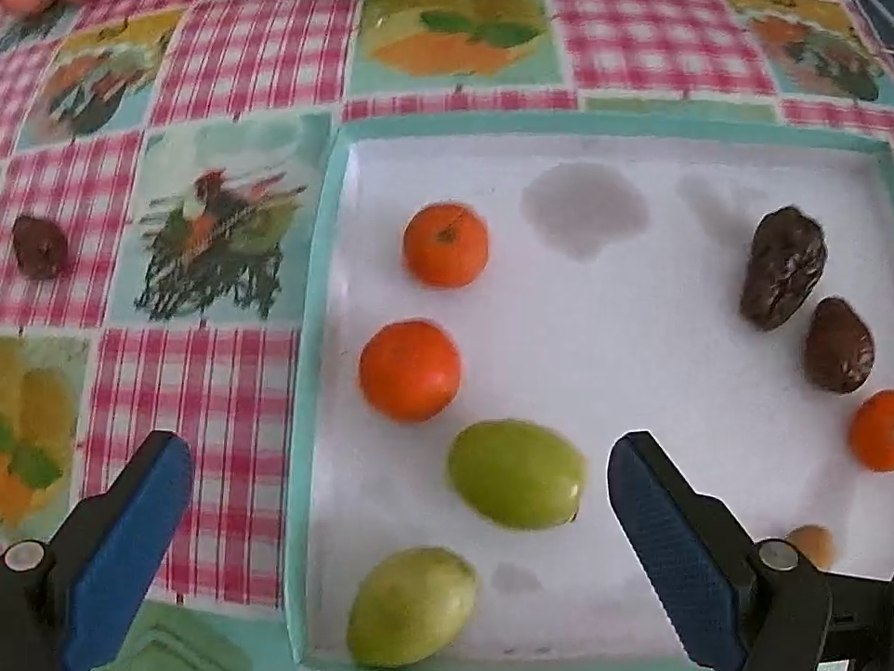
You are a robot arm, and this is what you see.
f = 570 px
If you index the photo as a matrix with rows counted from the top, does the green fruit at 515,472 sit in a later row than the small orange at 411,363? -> yes
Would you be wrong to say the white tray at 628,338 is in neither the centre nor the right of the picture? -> yes
